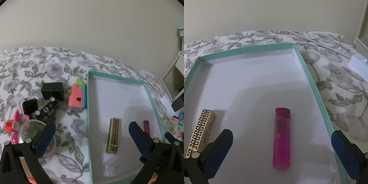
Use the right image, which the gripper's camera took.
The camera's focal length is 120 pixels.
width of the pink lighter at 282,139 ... 0.02 m
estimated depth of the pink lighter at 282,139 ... 0.14 m
